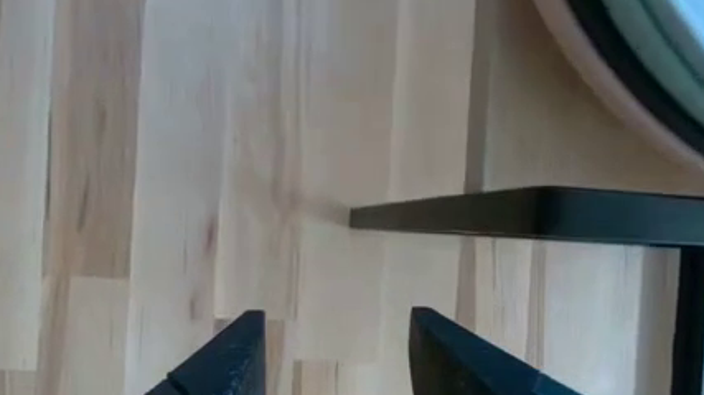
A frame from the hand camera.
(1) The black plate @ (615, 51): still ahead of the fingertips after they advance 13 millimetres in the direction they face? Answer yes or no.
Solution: Yes
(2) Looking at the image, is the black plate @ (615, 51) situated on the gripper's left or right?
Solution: Right
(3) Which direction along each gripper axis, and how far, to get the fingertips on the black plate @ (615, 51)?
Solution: 59 millimetres right, 54 millimetres up and 25 millimetres forward
